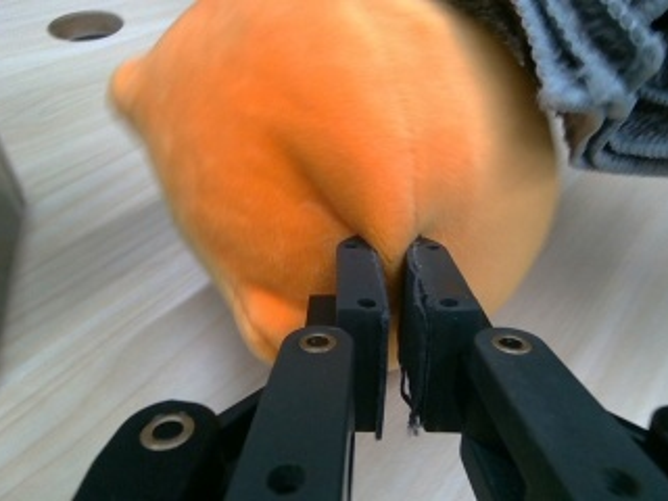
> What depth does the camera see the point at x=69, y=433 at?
14.9 cm
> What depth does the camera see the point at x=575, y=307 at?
19.1 cm
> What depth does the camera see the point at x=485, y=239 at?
12.3 cm
